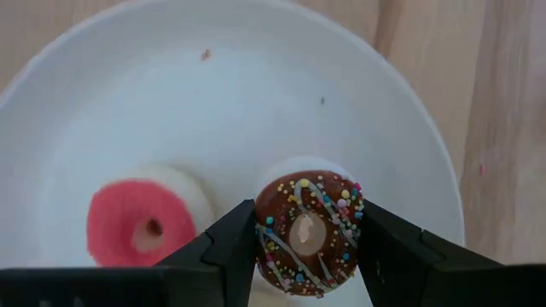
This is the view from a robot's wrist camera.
tool tip to the red donut at (136,223), distance please
Tell me briefly.

6.4 cm from the fingertips.

Please estimate the fingertips' distance from the white plate at (410,145). Tell me briefly.

I'd put it at 5.0 cm.

